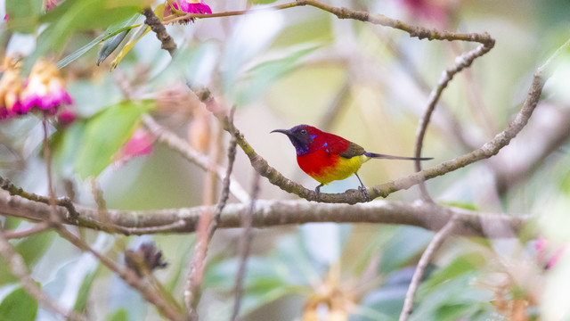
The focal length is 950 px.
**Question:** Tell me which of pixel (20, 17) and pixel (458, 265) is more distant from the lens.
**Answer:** pixel (458, 265)

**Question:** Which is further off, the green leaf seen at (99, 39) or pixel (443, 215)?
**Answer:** pixel (443, 215)

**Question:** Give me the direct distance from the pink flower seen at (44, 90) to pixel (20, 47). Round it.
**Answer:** 3 inches

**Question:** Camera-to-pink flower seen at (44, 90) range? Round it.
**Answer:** 37 inches

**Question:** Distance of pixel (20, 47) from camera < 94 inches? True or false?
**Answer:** true

